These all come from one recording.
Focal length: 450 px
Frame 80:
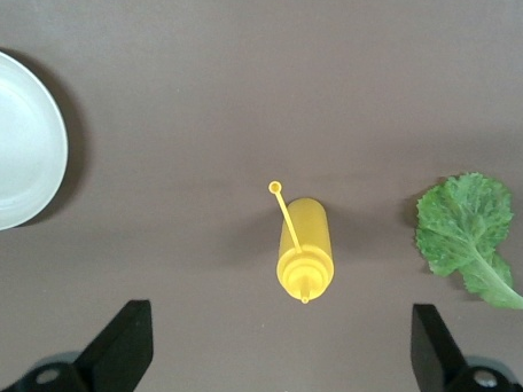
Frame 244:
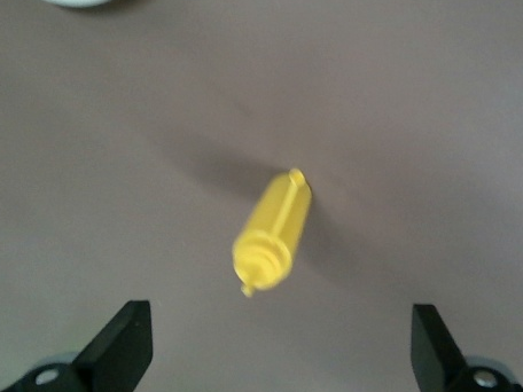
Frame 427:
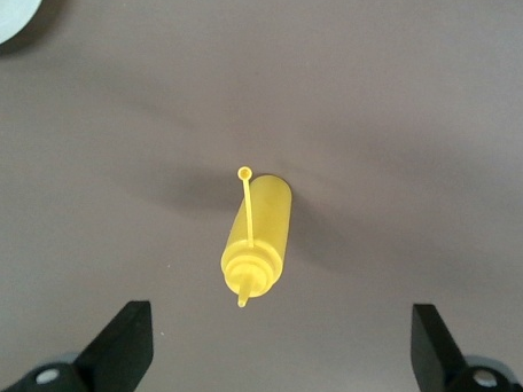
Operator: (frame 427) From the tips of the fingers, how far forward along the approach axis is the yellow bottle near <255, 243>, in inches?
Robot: Approximately 6.8 inches
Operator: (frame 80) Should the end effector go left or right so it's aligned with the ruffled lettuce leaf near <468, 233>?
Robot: Right
